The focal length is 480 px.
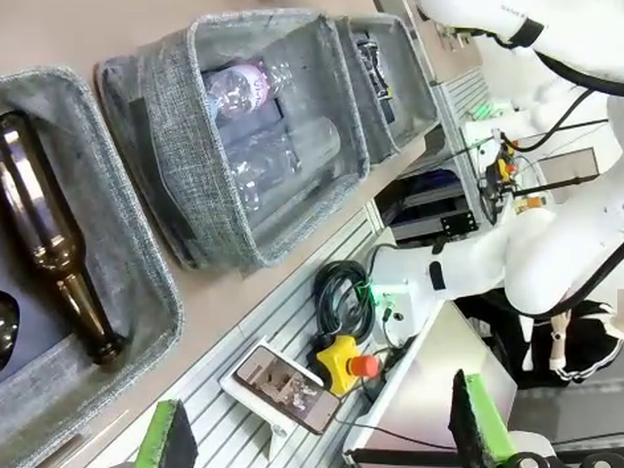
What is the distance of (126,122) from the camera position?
1.258 feet

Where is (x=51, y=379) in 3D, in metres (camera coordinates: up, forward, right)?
(-0.105, 0.309, -0.194)

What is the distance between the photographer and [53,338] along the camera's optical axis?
12.70 inches

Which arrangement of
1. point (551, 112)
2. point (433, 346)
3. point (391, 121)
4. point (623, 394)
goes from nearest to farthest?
1. point (391, 121)
2. point (433, 346)
3. point (551, 112)
4. point (623, 394)

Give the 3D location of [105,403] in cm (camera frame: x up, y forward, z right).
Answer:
(-10.6, 27.2, -13.1)

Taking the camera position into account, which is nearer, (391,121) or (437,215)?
(391,121)

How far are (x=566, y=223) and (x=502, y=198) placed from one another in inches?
60.10

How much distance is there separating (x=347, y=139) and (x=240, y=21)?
0.821 ft

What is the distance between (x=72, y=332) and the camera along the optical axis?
335mm

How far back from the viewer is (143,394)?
38.1 centimetres

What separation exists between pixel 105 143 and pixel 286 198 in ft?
0.905

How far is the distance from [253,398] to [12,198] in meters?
0.442

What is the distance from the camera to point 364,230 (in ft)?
3.374

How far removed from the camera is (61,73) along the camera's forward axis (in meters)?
0.294

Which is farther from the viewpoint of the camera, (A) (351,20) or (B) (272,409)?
(A) (351,20)

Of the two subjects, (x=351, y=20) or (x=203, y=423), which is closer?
(x=203, y=423)

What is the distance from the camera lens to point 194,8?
1.699 feet

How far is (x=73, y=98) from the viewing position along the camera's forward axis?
30.8 centimetres

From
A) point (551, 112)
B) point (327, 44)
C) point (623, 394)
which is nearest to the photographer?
point (327, 44)

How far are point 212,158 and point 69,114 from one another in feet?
0.383

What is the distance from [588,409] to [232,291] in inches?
112.52

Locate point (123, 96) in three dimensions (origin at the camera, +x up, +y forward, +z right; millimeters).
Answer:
(119, 376, -158)

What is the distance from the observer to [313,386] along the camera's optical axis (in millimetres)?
661
